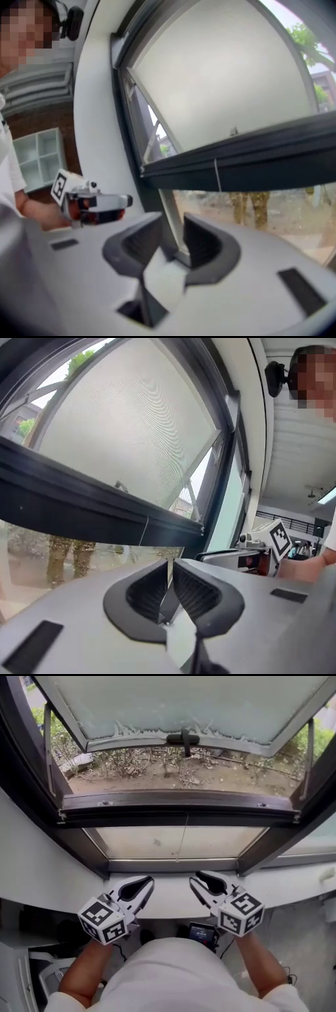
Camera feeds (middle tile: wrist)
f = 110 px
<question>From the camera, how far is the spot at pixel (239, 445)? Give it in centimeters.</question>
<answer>141 centimeters</answer>
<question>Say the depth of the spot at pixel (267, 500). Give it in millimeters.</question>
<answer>3202 millimeters</answer>
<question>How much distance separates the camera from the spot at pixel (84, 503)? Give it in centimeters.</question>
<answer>18 centimeters</answer>
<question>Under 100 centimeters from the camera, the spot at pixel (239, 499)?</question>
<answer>no</answer>
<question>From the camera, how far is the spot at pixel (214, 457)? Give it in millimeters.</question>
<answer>694 millimeters</answer>
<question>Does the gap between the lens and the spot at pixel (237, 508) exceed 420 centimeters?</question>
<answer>no</answer>
